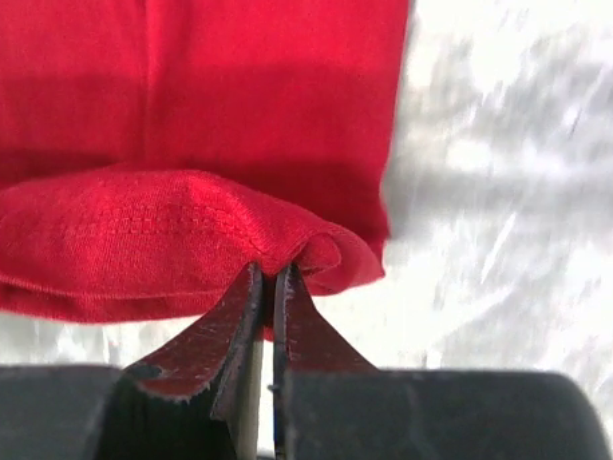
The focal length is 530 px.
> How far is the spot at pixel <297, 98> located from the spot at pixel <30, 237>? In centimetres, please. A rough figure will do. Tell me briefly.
Estimated: 11 centimetres.
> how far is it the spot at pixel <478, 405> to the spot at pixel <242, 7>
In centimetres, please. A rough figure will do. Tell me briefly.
20 centimetres or so.
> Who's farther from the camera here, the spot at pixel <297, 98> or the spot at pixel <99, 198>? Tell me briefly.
Farther: the spot at pixel <297, 98>
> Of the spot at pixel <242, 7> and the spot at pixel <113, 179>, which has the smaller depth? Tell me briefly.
The spot at pixel <113, 179>, I think.
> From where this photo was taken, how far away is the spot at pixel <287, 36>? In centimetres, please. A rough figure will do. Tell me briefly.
21 centimetres from the camera.
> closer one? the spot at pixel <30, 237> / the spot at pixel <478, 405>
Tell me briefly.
Closer: the spot at pixel <478, 405>
